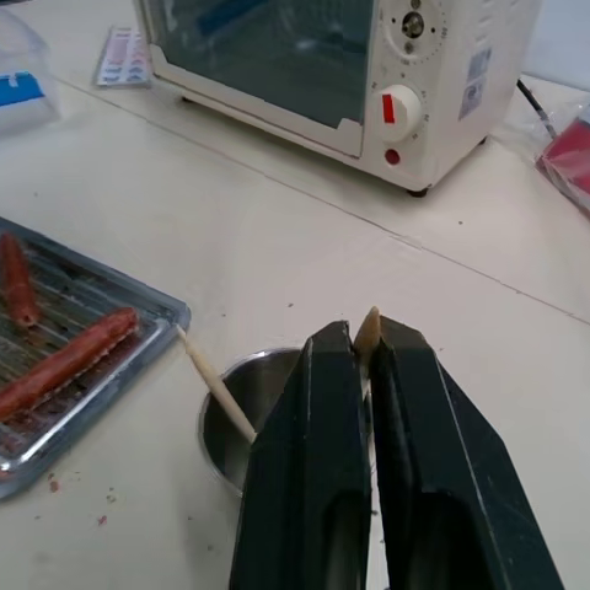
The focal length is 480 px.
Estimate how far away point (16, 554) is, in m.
0.218
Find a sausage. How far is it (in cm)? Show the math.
Position in the image: (57, 369)
Opposite edges: (50, 357), (68, 382)
Apparent span = sqrt((68 - 50)**2 + (382 - 357)**2) = 31 px
True span ~ 1.6 cm
Distance from the camera = focal length * true span / apparent span = 480 * 1.6 / 31 = 24.8 cm
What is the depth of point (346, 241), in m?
0.380
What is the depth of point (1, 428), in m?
0.238
